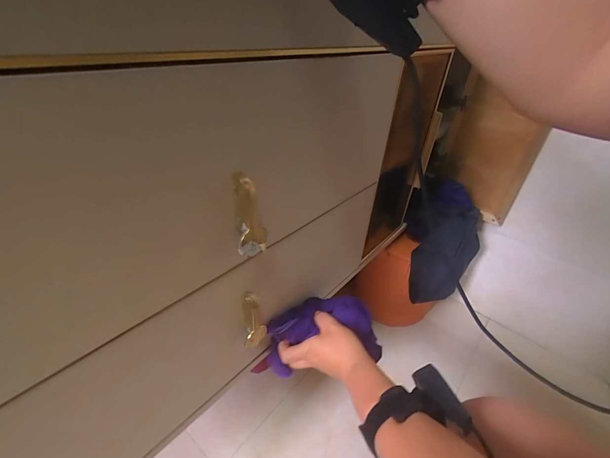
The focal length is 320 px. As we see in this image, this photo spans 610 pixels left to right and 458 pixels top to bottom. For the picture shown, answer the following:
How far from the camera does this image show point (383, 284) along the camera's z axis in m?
0.797

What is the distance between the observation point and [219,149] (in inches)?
16.00

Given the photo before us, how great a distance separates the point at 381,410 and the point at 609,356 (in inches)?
31.67

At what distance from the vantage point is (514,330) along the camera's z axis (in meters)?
0.881

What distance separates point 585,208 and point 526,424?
59.0 cm

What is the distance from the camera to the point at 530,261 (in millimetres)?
790

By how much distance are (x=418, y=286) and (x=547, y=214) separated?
1.196ft

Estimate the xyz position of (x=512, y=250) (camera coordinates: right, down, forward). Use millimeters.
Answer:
(551, 55, 808)

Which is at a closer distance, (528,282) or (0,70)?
(0,70)

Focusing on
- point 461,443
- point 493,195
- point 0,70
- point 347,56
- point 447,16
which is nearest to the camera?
point 0,70

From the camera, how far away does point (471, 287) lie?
905mm

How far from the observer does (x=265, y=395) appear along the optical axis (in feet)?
2.302

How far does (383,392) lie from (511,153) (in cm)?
71.6

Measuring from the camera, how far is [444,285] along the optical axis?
2.425 ft

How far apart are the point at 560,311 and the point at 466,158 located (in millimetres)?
463

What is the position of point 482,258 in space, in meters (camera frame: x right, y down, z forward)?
(0.503, 0.082, 0.863)

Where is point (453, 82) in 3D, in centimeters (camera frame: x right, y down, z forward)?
(32.5, -32.0, 66.4)

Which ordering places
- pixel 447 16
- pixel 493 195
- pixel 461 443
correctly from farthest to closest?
pixel 493 195, pixel 461 443, pixel 447 16

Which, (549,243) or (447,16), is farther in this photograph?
(549,243)

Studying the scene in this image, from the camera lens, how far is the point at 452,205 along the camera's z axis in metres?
0.732

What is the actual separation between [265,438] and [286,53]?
0.694 m

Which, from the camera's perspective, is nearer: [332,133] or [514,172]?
[332,133]

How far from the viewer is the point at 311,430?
66.3cm
